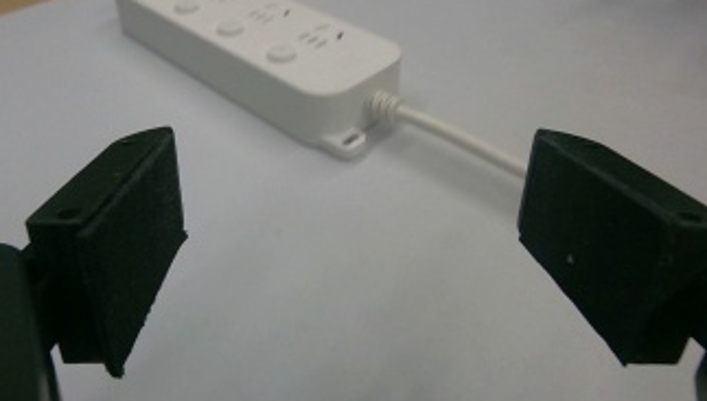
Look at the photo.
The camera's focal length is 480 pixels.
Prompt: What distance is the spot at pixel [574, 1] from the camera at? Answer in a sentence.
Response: Looking through the camera, the spot at pixel [574, 1] is about 376mm away.

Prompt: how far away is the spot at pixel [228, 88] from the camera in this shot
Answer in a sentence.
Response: Judging by eye, the spot at pixel [228, 88] is 257mm from the camera.

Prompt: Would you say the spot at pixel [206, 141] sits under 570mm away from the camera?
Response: yep

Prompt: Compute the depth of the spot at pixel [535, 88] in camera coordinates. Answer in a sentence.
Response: The camera sees the spot at pixel [535, 88] at a depth of 285mm.

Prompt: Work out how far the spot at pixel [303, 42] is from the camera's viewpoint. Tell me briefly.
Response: The depth of the spot at pixel [303, 42] is 251mm.

